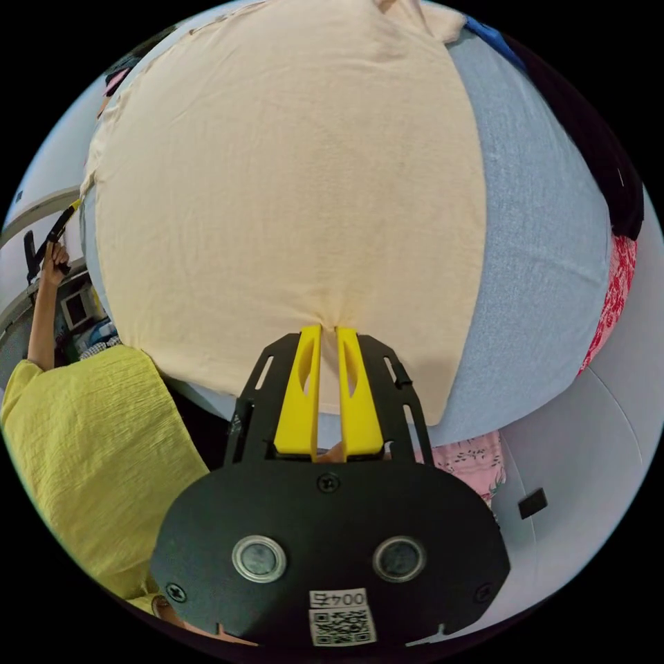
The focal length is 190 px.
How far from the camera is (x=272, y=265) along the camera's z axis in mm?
199

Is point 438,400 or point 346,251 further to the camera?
point 438,400

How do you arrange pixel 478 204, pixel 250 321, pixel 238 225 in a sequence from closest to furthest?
pixel 478 204 < pixel 238 225 < pixel 250 321

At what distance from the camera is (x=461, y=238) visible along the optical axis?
0.153 meters

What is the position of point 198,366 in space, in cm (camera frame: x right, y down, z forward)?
(-24.9, 5.5, 30.6)

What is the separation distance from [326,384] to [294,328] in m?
0.095

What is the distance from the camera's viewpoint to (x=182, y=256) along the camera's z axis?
20.7cm

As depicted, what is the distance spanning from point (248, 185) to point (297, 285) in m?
0.128

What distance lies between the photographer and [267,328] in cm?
24.1

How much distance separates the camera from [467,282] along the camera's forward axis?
0.172 meters

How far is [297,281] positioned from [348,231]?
0.249ft

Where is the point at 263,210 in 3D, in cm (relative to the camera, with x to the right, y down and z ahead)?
(-7.2, -13.3, 17.1)

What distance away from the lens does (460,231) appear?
0.150 metres

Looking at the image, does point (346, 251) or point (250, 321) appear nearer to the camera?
point (346, 251)

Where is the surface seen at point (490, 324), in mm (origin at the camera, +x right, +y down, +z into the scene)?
(196, -15, 188)

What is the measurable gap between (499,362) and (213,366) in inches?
17.84

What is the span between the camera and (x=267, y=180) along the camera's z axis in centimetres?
15.4

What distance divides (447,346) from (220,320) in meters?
0.306

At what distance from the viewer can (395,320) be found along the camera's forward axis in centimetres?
20.8

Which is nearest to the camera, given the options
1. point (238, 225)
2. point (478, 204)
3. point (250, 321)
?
point (478, 204)

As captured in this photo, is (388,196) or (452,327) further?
(452,327)

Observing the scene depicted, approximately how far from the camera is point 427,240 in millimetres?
162

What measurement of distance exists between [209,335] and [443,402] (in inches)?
14.74
